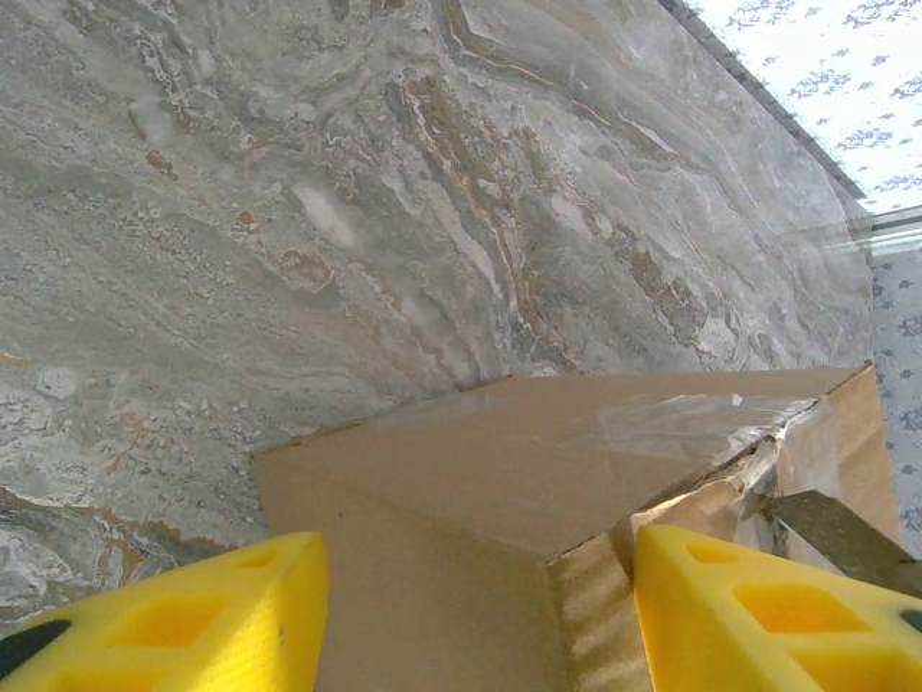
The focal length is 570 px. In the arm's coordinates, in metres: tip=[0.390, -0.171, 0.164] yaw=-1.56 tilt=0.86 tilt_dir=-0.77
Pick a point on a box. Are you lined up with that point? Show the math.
Box: pixel (489, 476)
Spot straight below the gripper: (476, 559)
Error right in the image: about 0.022 m
Error up in the image: about 0.010 m
Image right, in the arm's axes = (cos(yaw), sin(yaw)) = (cos(-1.56), sin(-1.56)) = (0.011, -1.000)
Image up, in the arm's axes = (-sin(yaw), cos(yaw)) = (1.000, 0.011)
Move = error right * image right + error up * image up = 0.022 * (0.011, -1.000) + 0.010 * (1.000, 0.011) = (0.010, -0.022) m
Target = tip + move = (0.390, -0.171) + (0.010, -0.022) = (0.400, -0.193) m
Length of the move = sqrt(0.010^2 + (-0.022)^2) = 0.024 m
Lined up (within 0.02 m)? 0.024 >= 0.02, so no
